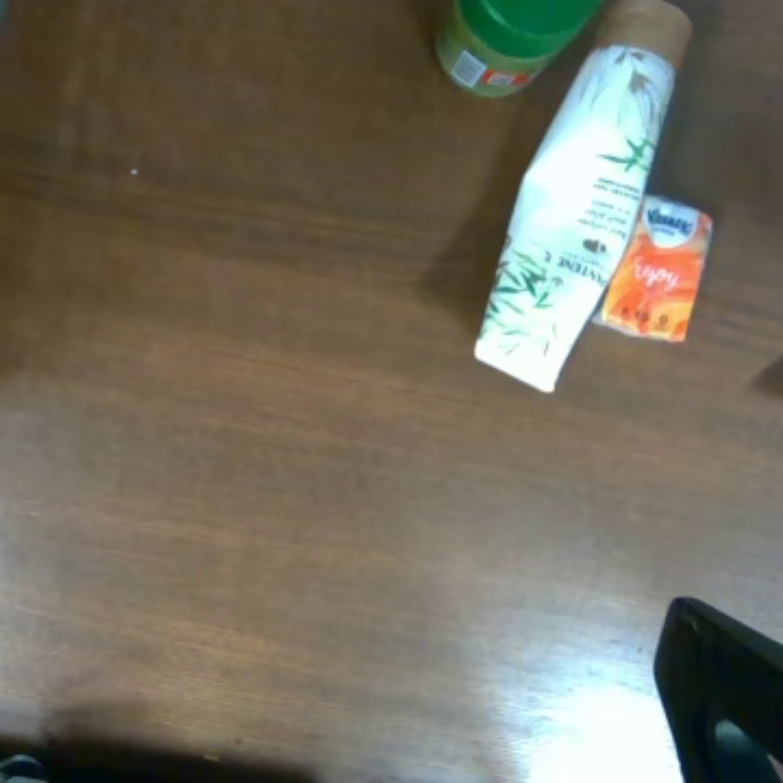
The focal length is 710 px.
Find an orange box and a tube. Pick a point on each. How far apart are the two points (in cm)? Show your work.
Orange box: pixel (649, 303), depth ~ 40.0 cm
Tube: pixel (590, 166), depth ~ 38.5 cm
Difference in the image plane ~ 8.3 cm
Depth difference = 40.0 - 38.5 = 1.5 cm
Straight-line distance = sqrt(difference in the image plane**2 + depth difference**2) = sqrt(8.3**2 + 1.5**2) = 8.4 cm
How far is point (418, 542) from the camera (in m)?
0.428
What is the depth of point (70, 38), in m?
0.405
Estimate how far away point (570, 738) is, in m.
0.438
